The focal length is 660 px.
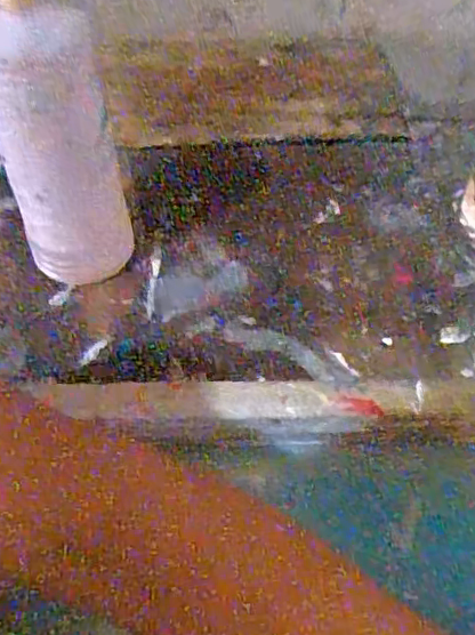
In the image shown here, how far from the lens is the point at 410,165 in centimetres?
64.2

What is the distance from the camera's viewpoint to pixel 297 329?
0.525 m

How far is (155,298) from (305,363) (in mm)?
134

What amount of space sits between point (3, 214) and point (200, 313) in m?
0.211

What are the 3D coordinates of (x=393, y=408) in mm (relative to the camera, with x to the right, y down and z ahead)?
(104, 61, 441)

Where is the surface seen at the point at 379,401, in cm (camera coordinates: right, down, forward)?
(9.5, 5.6, 44.3)

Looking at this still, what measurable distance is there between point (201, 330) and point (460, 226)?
249 millimetres

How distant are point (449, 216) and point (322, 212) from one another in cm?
11.5

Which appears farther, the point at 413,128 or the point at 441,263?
the point at 413,128

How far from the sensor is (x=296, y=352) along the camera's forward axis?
51.5 centimetres

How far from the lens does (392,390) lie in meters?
0.449

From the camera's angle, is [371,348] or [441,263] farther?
[441,263]

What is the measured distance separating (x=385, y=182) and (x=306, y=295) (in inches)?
6.63

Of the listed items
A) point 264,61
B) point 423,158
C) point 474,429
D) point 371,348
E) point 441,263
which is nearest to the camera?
point 474,429

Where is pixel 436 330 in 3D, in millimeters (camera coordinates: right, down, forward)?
(159, 11, 524)

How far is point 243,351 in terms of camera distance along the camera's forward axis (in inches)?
20.52

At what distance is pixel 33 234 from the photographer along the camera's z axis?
1.744 feet

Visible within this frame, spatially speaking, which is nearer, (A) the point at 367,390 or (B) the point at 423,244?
(A) the point at 367,390

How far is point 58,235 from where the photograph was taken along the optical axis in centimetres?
53.4

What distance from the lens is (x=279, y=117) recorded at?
72.0 centimetres

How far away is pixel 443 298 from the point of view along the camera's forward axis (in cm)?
54.6

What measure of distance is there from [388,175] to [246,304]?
21.8 cm

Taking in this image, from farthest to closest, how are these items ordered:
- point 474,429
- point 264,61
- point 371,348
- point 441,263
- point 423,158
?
1. point 264,61
2. point 423,158
3. point 441,263
4. point 371,348
5. point 474,429
